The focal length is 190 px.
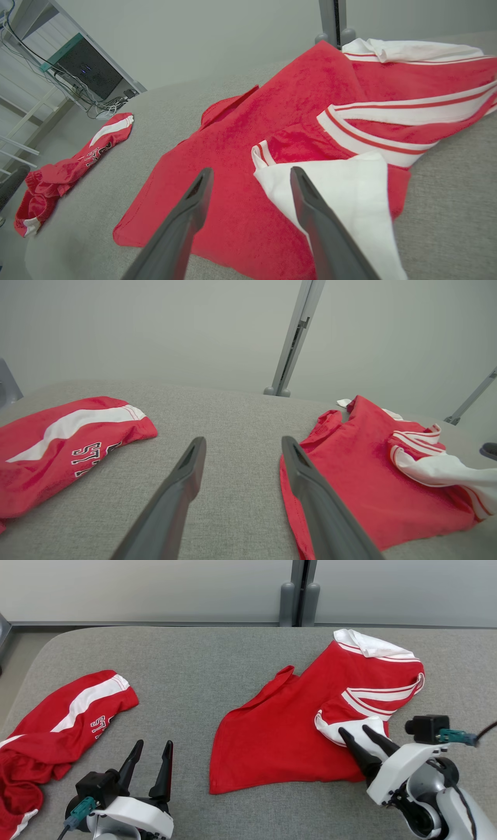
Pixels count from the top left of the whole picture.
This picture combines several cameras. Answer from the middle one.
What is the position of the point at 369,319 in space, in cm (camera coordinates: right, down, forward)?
(41.5, -37.8, 64.6)

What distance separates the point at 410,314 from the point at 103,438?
3.102 feet

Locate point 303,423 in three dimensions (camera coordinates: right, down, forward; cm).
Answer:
(9.6, -1.1, 34.2)

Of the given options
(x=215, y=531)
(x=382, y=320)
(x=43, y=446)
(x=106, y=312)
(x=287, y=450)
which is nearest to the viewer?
(x=287, y=450)

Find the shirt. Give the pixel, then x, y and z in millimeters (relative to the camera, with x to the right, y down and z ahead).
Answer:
(369,470), at (164, 56, 259)

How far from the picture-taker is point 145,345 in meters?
0.62

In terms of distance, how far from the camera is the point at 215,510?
0.19 m

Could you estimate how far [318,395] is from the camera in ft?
2.69

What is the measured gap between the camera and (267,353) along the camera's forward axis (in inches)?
27.07

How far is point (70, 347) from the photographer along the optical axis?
595 mm

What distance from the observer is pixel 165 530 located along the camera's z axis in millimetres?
60

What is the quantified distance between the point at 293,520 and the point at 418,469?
189 mm

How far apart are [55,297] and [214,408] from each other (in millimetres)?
631

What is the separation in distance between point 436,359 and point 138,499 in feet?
3.69

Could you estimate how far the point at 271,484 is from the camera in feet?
0.72

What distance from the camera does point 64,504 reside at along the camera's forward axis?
164 millimetres

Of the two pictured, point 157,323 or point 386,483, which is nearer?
point 386,483

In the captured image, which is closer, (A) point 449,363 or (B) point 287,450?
(B) point 287,450
